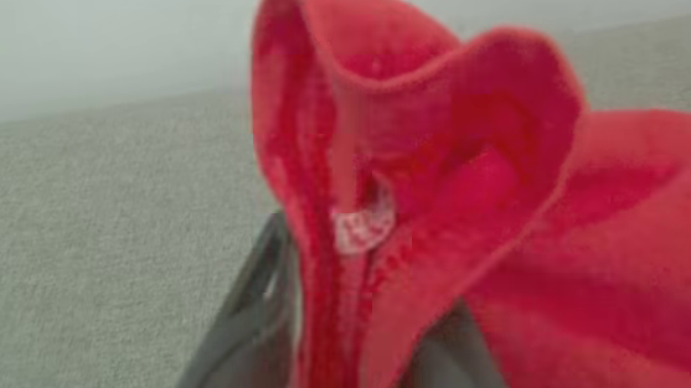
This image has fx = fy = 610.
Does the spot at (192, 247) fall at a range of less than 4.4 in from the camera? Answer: No
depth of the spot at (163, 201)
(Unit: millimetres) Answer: 243 mm
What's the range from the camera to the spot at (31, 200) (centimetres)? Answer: 25.6 cm
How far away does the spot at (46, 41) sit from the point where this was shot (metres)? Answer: 0.420 m
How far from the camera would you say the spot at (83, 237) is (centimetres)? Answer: 23.3 cm
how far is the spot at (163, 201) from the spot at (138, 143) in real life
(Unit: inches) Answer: 2.1 in
